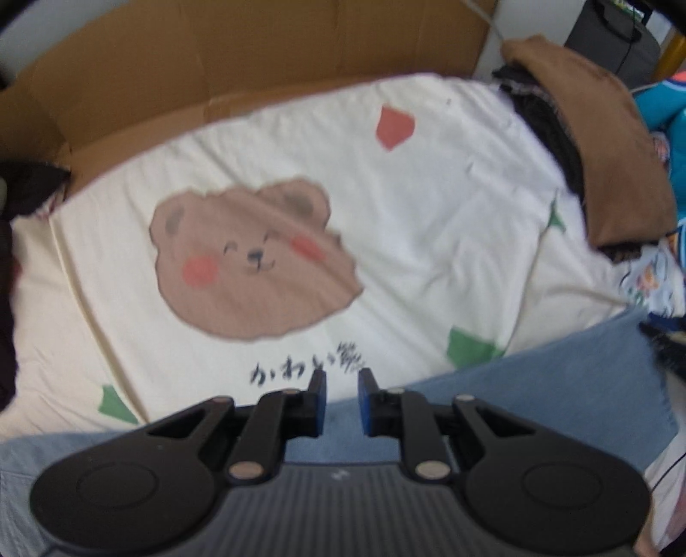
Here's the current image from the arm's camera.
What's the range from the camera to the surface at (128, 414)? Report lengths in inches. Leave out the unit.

9.6

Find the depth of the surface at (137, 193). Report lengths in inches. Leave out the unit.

12.5

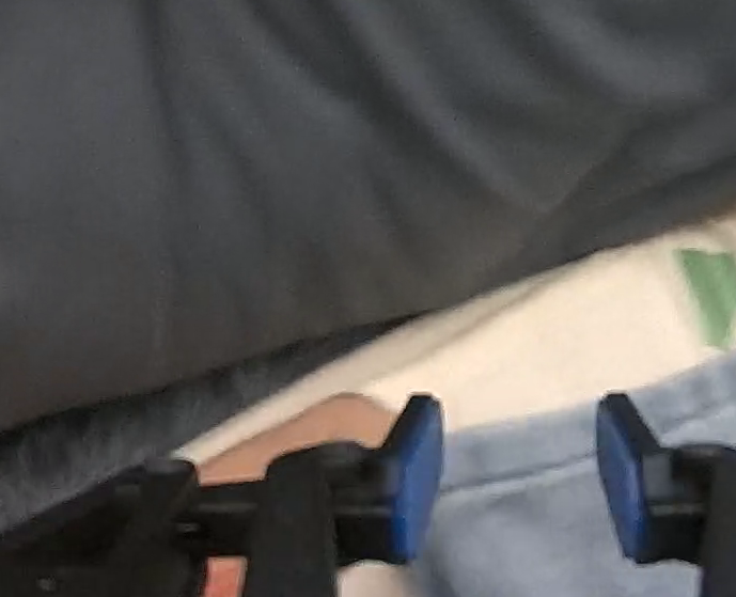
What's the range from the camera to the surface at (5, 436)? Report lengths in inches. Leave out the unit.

10.5

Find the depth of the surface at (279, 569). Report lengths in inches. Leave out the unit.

3.1

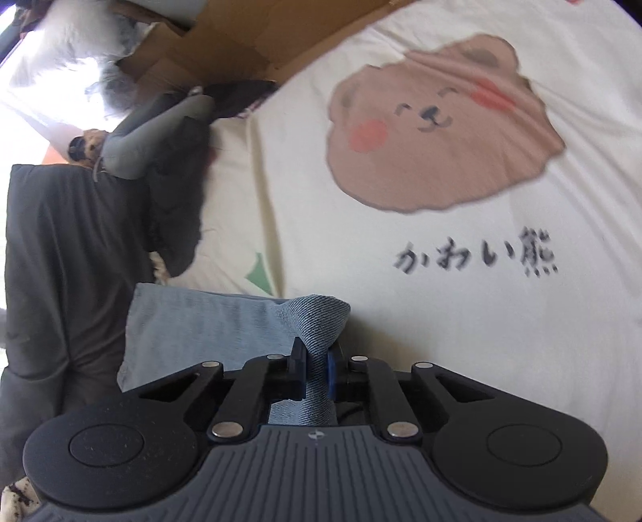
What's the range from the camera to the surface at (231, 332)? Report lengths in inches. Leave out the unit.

10.8

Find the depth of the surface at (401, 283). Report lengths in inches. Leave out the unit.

7.2

